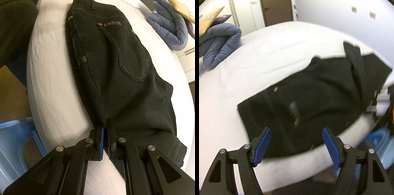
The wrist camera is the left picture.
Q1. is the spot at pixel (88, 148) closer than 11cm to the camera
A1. yes

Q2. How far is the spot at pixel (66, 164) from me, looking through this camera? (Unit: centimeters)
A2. 6.3

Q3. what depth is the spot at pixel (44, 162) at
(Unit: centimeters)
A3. 5.3

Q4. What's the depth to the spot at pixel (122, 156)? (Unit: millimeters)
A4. 68

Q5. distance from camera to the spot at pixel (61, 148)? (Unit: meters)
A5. 0.070

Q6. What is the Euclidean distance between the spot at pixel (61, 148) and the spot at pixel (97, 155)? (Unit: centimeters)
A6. 3.2

